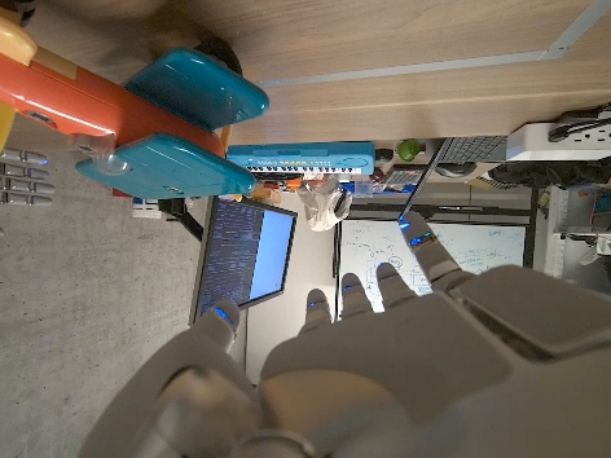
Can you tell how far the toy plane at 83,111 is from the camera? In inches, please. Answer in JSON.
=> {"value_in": 9.5}
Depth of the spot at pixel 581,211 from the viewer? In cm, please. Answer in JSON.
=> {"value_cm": 185.3}
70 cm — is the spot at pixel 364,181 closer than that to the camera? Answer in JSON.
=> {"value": false}
